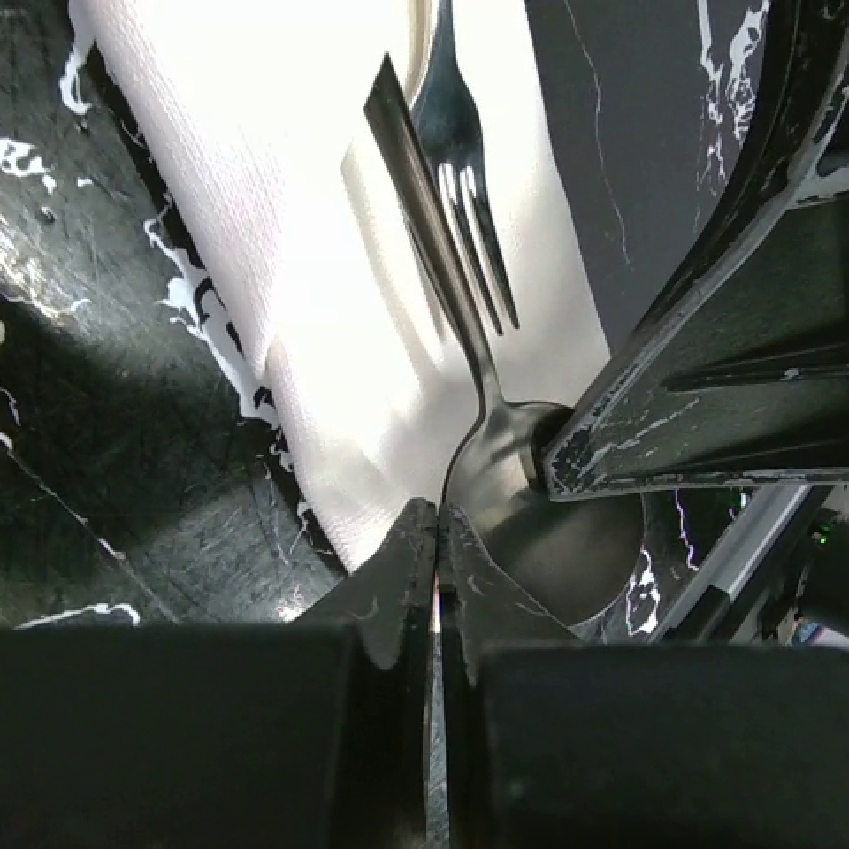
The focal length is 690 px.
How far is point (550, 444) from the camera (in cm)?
16.0
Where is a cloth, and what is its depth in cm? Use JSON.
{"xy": [244, 92], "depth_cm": 11.7}
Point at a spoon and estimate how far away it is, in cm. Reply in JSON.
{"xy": [572, 552], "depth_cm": 16.9}
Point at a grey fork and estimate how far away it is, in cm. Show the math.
Position in the image: (444, 115)
Edge pixels: (430, 50), (497, 332)
Size in pixels = √((497 − 430)² + (332 − 50)²) = 290 px
Physical size ≈ 6.5 cm
Depth = focal length × physical size / size in pixels = 690 × 6.5 / 290 = 15.5 cm
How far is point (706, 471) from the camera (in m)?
0.15
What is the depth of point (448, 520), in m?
0.13
